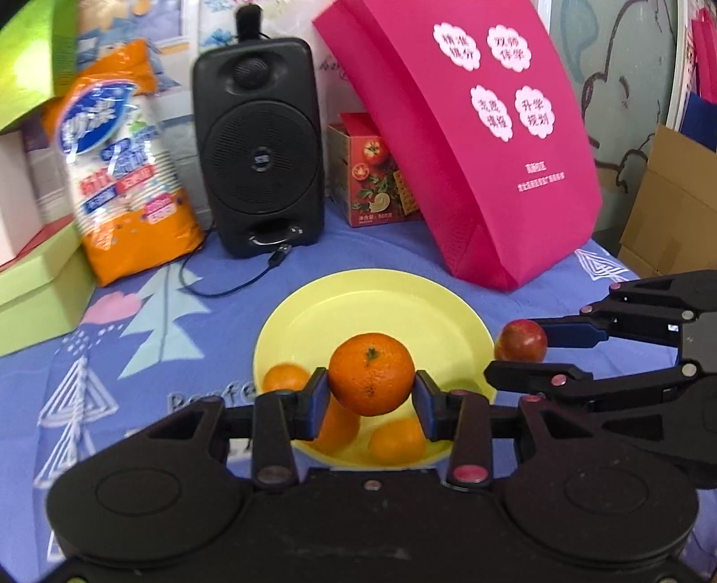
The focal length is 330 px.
Is the shallow round yellow plastic plate at pixel (381, 296) located more distant from the camera compared to the round orange mandarin at pixel (371, 373)? Return a boolean.
true
Is the tall magenta fabric bag at pixel (484, 148) located more distant from the camera compared to the red tomato-print carton at pixel (377, 175)? Return a boolean.
false
Is the point at (552, 391) located more distant from the camera compared to the orange-and-white plastic pack at pixel (130, 171)? Return a boolean.
false
